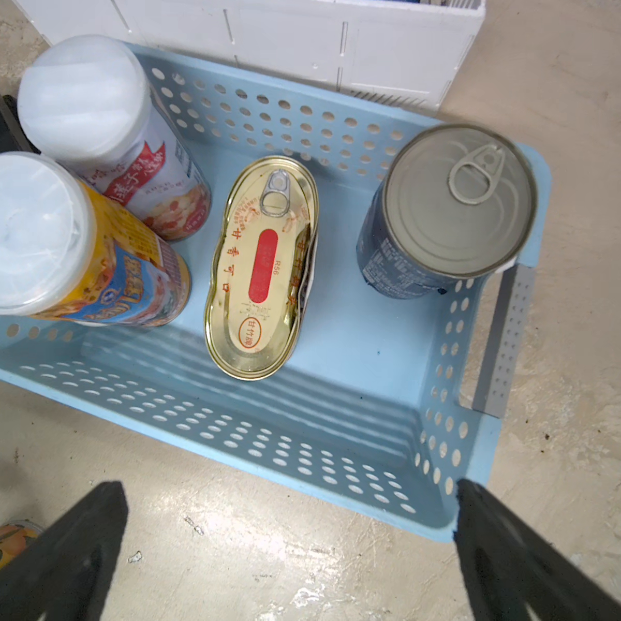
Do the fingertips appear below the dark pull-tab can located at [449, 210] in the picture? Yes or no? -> Yes.
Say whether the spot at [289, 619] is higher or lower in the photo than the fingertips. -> Lower.
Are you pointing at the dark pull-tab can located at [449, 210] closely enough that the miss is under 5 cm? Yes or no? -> No.
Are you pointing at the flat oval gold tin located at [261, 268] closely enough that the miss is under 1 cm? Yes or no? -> No.
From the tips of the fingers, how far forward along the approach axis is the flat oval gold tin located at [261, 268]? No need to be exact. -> 0.17 m.
